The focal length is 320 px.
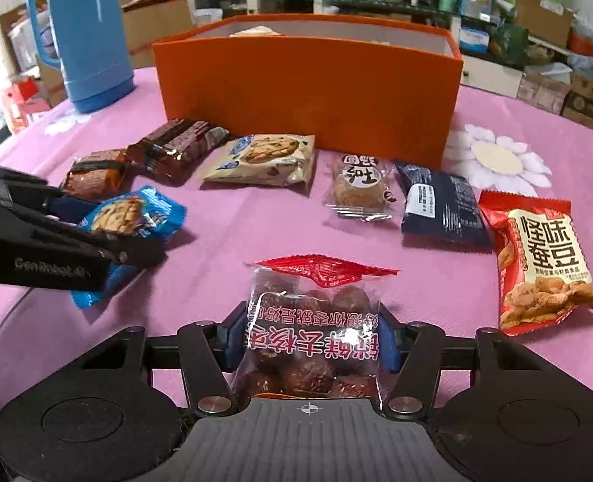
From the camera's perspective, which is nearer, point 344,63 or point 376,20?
point 344,63

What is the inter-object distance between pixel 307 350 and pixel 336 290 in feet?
0.093

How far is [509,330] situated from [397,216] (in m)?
0.112

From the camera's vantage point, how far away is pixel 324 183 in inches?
9.93

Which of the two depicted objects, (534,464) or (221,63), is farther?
(221,63)

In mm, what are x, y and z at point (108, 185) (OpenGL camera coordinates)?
(-163, 47, -245)

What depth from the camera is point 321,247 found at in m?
0.206

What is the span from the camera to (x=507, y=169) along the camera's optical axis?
0.268 metres

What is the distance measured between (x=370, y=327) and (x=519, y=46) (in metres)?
1.580

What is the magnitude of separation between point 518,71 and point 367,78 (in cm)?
147.8

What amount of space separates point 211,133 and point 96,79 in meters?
0.304

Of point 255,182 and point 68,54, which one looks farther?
point 68,54

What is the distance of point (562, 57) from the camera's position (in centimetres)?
101.3

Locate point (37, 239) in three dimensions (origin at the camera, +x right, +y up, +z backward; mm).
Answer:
(-111, 0, -106)

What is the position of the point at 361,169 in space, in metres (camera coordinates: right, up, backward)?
(0.044, 0.048, -0.213)

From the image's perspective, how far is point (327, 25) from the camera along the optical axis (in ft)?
1.114

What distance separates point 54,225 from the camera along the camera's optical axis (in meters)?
0.120

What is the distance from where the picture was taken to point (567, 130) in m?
0.353

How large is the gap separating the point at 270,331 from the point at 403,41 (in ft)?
1.203

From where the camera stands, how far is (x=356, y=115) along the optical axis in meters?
0.250

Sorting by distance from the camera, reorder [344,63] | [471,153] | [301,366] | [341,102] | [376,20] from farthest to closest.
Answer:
1. [376,20]
2. [471,153]
3. [341,102]
4. [344,63]
5. [301,366]

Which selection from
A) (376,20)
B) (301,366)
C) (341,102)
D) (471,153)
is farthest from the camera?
(376,20)

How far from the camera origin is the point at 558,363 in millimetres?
134
